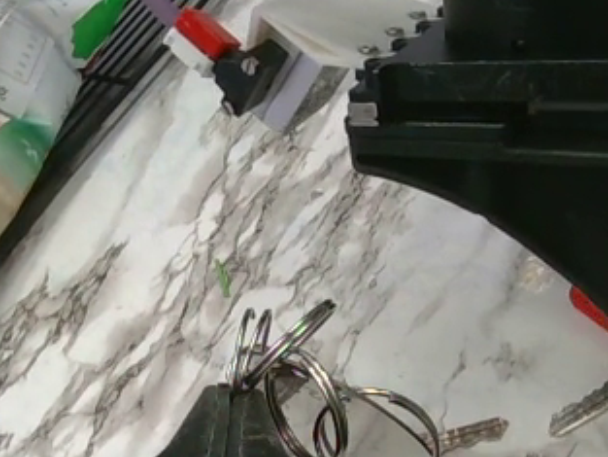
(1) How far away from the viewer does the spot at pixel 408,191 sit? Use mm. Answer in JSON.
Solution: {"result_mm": 357}
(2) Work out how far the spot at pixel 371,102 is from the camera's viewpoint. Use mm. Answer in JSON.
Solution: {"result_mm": 212}
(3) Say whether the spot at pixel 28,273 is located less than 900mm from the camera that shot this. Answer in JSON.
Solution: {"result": true}
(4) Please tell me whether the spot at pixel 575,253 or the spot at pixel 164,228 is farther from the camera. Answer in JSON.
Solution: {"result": "spot at pixel 164,228"}
